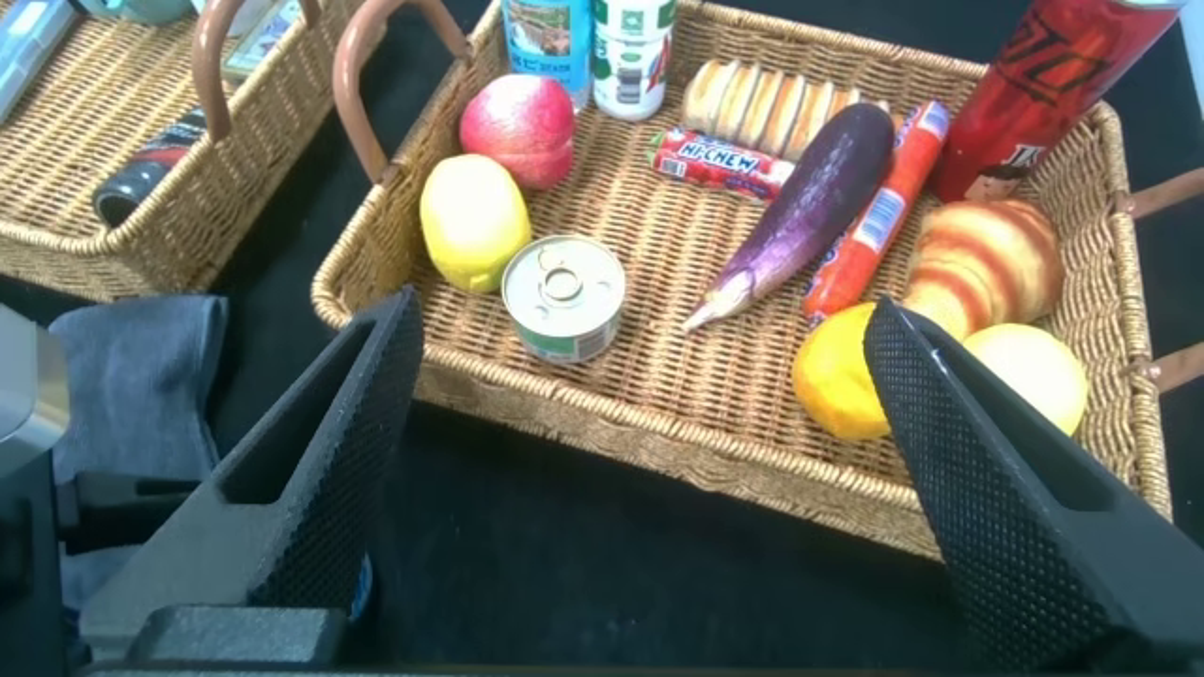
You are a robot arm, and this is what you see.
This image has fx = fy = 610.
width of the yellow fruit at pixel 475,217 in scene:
5.9 centimeters
